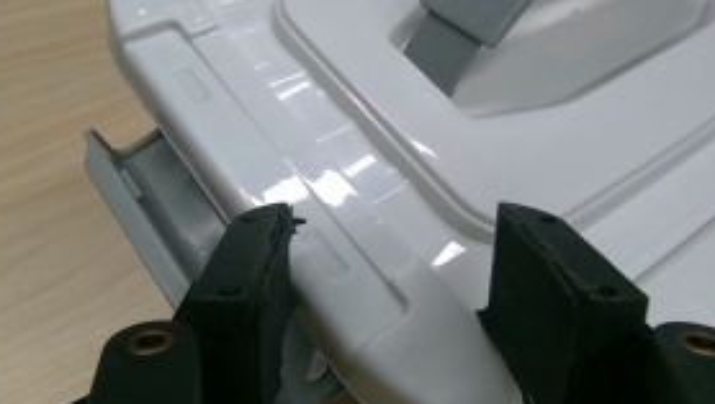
Which is further off, the surface at (111, 135) or the surface at (361, 307)?
The surface at (111, 135)
How much more distant than the surface at (675, 333) is the surface at (345, 317)? Roughly is fine.
Approx. 0.03 m
Checking: how far is the surface at (675, 333) from the surface at (381, 376)? Roughly is fine.
Approx. 0.04 m
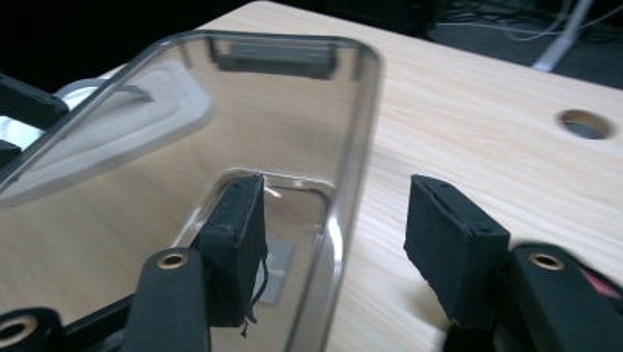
Which is further off, the surface at (591, 217) or the surface at (515, 127)?
The surface at (515, 127)
How much more distant than the surface at (221, 227) is the surface at (532, 239)? Roughly is fine.
Approx. 0.19 m
Checking: how far is the surface at (620, 186) from the surface at (221, 227)? Roughly is fine.
Approx. 0.37 m
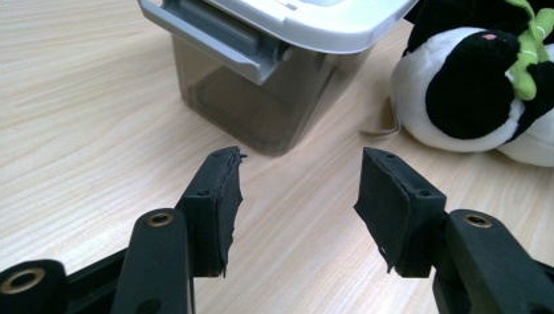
Which is further off, the surface at (355, 21) or the surface at (31, 37)?
The surface at (31, 37)
Checking: how far is the surface at (31, 37) from the surface at (318, 159)? Roughly is fine.
Approx. 0.32 m
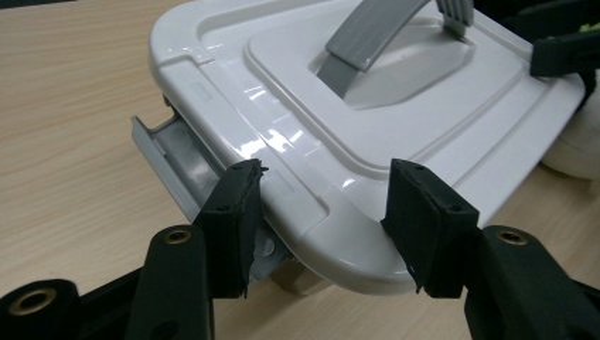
Which is further off, the surface at (27, 72) or the surface at (218, 82)?
The surface at (27, 72)
Checking: how far is the surface at (280, 106) from the surface at (378, 184)? Roughly is fine.
Approx. 0.07 m
